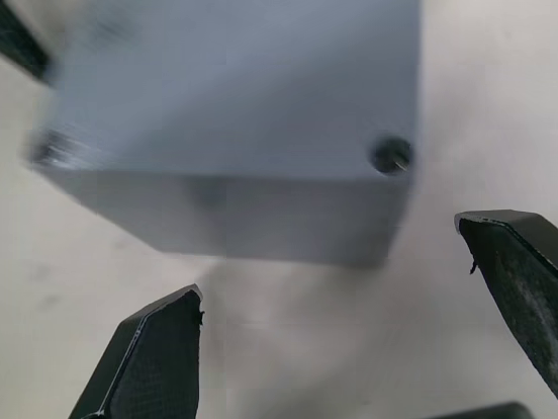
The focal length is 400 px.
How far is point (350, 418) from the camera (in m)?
0.099
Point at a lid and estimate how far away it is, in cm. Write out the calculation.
Position in the image: (241, 86)
Opposite edges: (42, 123), (416, 134)
Span in pixels = sqrt((416 - 42)^2 + (134 - 123)^2) = 374 px
True span ≈ 7.5 cm
Depth = focal length * true span / span in pixels = 400 * 7.5 / 374 = 8.0 cm
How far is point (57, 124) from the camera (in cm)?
8.1
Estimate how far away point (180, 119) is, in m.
0.077
